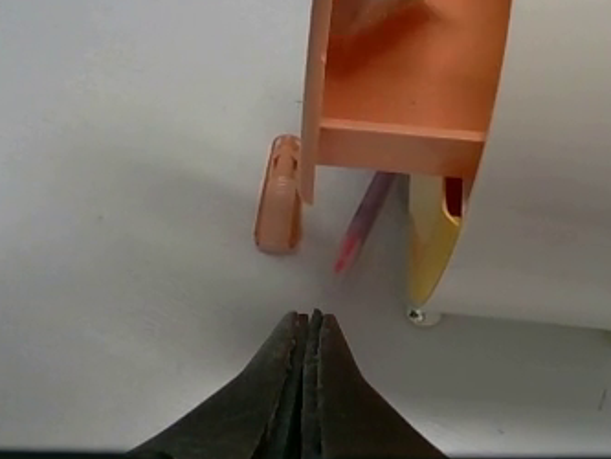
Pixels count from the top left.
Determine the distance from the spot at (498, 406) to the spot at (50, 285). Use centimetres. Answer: About 27.7 cm.
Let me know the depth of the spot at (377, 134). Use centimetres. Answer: Looks like 25.5 cm.
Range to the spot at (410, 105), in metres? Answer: It's roughly 0.289 m from the lens.
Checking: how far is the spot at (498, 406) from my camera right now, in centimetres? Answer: About 41.0 cm.
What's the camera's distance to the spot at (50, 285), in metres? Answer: Around 0.443 m.
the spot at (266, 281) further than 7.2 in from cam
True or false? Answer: True.
